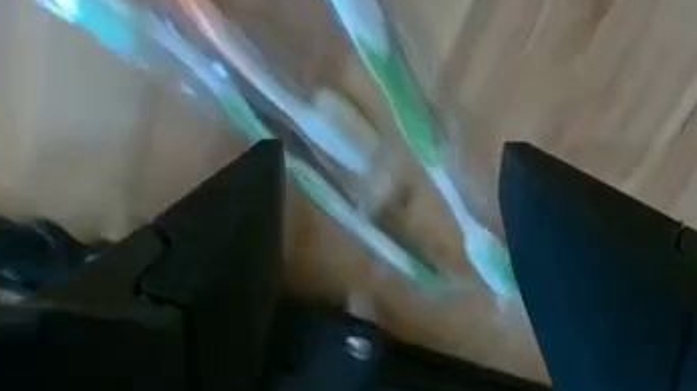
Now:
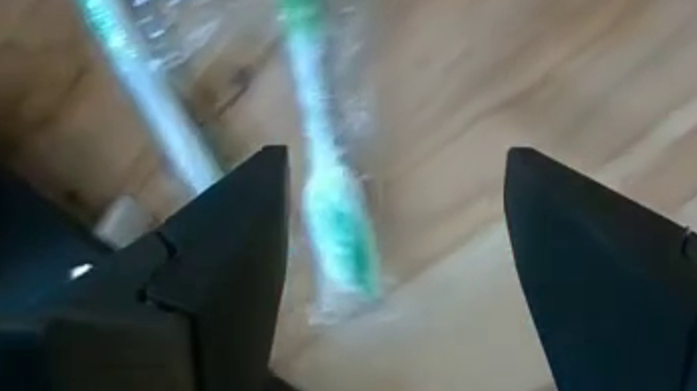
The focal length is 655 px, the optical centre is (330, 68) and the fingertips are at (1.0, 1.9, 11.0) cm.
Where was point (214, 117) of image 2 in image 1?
[397, 226]
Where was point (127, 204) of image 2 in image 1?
[359, 291]
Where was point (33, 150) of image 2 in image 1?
[296, 279]
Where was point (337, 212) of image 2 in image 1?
[488, 255]
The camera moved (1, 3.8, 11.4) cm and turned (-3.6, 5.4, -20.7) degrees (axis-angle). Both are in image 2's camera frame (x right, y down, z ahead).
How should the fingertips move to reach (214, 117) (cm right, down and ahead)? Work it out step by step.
In image 1: (397, 226)
Lens distortion: small
With the camera's turn undone = (397, 226) rotated by (3.6, -5.4, 20.7) degrees = (284, 186)
Disparity in x = 284 - 214 = 70 px
Pixels from centre = 284 - 330 = -46 px
Depth = (focal length · move right - pixels from centre · move ahead) / disparity = (655 · 1 - (-46) · 11.4) / 70 = (655 - (-524.4)) / 70 = 1179.4 / 70 = 16.8 cm
Right of the camera = (x - centre x) · depth / focal length = (214 - 330) · 16.8 / 655 = -3.0 cm
Down from the camera = (y - centre y) · depth / focal length = (117 - 68) · 16.8 / 655 = 1.3 cm
From the fingertips = (right, down, depth) - fingertips = (-3.0, 1.3, 16.8) - (1.0, 1.9, 11.0) = (-4.0, -0.6, 5.8) cm
Between the fingers? no
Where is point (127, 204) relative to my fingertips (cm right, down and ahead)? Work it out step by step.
In image 1: (359, 291)
Lens distortion: small
With the camera's turn undone = (359, 291) rotated by (3.6, -5.4, 20.7) degrees = (226, 233)
Disparity in x = 226 - 127 = 99 px
Pixels from centre = 226 - 330 = -104 px
Depth = (focal length · move right - pixels from centre · move ahead) / disparity = (655 · 1 - (-104) · 11.4) / 99 = (655 - (-1185.6)) / 99 = 1840.6 / 99 = 18.6 cm
Right of the camera = (x - centre x) · depth / focal length = (127 - 330) · 18.6 / 655 = -5.8 cm
Down from the camera = (y - centre y) · depth / focal length = (204 - 68) · 18.6 / 655 = 3.9 cm
From the fingertips = (right, down, depth) - fingertips = (-5.8, 3.9, 18.6) - (1.0, 1.9, 11.0) = (-6.8, 2.0, 7.6) cm
Between the fingers? no
